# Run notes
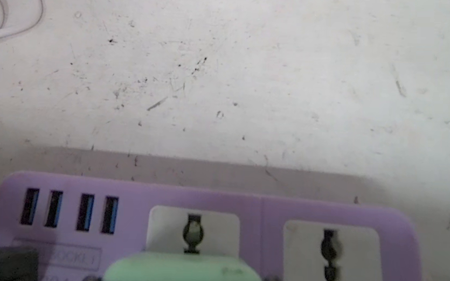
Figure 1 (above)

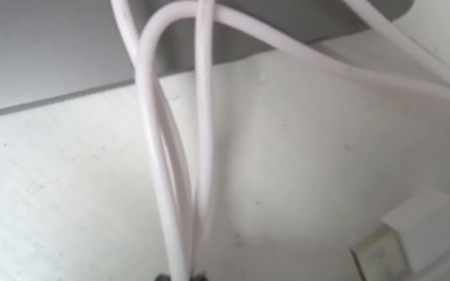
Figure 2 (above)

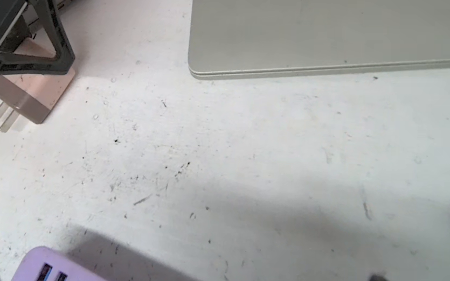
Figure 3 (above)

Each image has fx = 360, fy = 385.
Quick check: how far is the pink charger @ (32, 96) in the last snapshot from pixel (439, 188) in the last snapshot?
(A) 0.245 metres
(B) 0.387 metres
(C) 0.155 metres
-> (A)
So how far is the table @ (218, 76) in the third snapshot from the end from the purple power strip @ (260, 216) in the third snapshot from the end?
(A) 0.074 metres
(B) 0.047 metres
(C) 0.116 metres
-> (A)
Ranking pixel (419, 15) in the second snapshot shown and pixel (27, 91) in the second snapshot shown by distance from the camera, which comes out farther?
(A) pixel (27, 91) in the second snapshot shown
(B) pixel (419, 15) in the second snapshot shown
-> (B)
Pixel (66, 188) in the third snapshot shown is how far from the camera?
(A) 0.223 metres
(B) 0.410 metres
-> (A)
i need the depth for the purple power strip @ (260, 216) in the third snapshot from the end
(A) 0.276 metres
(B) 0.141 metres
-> (B)
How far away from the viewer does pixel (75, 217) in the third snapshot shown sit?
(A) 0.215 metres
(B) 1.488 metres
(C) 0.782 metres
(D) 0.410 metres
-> (A)
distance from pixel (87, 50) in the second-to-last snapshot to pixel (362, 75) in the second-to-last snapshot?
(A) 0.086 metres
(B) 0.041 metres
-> (A)
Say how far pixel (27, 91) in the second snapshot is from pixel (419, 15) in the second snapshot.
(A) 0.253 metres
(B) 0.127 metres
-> (B)
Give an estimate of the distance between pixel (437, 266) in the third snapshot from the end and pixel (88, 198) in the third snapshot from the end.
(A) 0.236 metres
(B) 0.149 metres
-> (B)
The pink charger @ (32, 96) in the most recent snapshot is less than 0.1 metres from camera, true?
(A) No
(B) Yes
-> (A)
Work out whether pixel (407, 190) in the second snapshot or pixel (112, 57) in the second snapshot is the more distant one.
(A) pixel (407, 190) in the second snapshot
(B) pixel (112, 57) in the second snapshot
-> (A)
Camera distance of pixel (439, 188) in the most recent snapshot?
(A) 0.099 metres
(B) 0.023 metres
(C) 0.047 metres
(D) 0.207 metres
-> (D)
